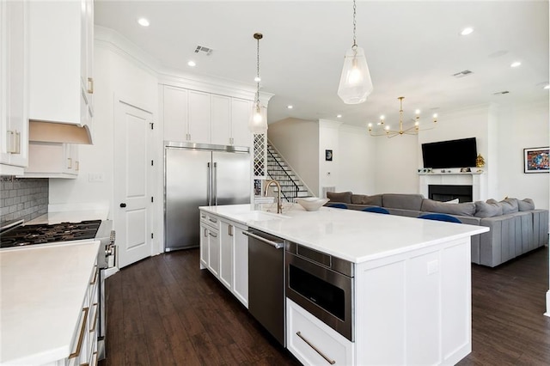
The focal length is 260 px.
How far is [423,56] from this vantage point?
4.00m

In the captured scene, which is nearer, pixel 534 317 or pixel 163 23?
pixel 534 317

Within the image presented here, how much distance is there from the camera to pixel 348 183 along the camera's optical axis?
938 cm

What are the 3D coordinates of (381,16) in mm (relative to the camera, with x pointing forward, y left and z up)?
(3029, -1231, 1913)

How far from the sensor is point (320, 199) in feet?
9.64

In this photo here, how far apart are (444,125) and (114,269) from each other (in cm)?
850

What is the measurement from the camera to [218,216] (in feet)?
9.45

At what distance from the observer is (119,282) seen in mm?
3234

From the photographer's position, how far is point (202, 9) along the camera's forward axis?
292cm

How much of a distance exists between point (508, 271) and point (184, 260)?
184 inches

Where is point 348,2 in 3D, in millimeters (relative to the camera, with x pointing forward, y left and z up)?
(2775, -774, 1907)

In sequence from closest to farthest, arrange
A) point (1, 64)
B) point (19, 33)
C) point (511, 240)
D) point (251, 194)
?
1. point (1, 64)
2. point (19, 33)
3. point (511, 240)
4. point (251, 194)

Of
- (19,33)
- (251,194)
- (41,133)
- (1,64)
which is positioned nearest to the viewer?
(1,64)

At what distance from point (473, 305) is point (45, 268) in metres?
3.48

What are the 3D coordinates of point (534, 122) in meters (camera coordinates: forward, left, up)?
(6.39, -6.30, 1.47)

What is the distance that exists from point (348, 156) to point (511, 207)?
5.48 metres

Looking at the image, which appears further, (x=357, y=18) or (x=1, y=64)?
(x=357, y=18)

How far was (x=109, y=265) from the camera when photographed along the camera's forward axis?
6.26ft

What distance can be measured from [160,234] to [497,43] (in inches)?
228

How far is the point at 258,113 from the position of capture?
3.36 metres

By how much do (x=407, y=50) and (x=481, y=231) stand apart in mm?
3060

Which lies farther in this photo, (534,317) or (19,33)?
(534,317)

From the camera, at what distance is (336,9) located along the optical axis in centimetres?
289
